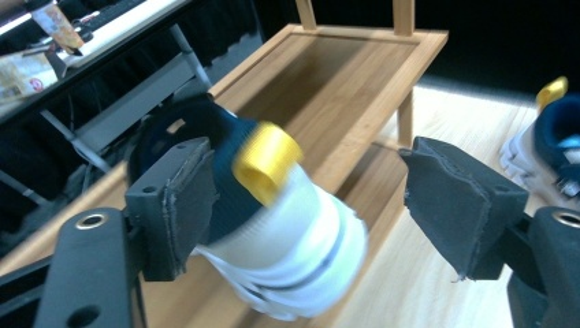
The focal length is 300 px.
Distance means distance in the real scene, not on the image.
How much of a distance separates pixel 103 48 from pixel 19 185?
3.289 ft

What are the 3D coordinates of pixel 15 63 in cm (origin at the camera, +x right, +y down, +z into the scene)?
(-74.8, -27.5, 80.5)

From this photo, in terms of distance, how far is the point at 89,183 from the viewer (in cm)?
154.6

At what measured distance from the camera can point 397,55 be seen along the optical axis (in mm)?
317

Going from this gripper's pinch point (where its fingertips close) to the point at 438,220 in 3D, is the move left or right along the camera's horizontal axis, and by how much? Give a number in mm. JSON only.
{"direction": "right", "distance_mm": 35}

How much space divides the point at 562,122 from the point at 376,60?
0.215 m

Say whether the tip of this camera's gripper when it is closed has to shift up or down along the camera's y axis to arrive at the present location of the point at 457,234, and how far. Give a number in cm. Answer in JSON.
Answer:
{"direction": "down", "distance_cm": 1.7}

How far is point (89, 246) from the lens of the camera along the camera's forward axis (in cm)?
6.1

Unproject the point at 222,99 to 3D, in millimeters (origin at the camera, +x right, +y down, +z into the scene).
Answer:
(-83, -80, 363)

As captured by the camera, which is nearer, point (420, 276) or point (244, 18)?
point (420, 276)

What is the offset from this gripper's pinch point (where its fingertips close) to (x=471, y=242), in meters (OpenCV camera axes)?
(0.037, 0.018, -0.036)

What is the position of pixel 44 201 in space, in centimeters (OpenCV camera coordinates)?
(-127.0, 19.3, 152.1)

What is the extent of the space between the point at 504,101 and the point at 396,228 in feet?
0.945

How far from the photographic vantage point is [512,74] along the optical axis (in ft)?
2.151

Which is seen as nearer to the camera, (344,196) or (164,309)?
(164,309)

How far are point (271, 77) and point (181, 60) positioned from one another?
54.09 inches

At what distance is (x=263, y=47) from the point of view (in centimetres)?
41.6

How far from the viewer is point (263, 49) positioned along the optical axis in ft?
1.351

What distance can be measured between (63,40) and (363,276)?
1.047 meters

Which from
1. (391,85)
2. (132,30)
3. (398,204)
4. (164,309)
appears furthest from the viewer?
(132,30)

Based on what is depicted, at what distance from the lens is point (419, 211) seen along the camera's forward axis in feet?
0.328

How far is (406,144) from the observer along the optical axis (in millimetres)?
454

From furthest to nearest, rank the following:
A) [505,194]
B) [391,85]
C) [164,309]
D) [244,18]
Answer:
[244,18]
[391,85]
[164,309]
[505,194]

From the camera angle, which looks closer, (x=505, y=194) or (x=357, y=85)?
(x=505, y=194)

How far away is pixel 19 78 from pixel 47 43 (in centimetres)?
13.0

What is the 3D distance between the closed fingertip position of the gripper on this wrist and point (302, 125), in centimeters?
18.2

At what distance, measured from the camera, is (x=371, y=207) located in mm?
421
